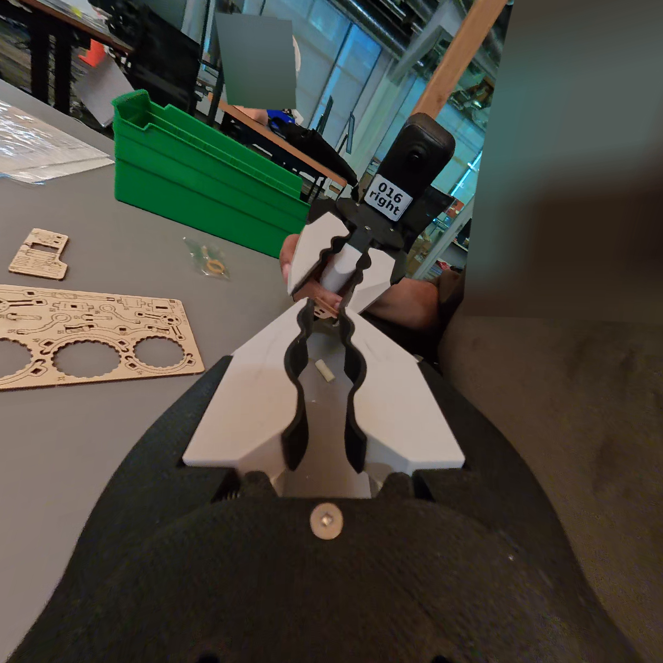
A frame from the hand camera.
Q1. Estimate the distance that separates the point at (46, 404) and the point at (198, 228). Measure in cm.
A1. approx. 30.9 centimetres

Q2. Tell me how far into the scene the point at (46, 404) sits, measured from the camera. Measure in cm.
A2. approx. 15.3 centimetres

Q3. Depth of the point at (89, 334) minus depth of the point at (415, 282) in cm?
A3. approx. -22.1 centimetres

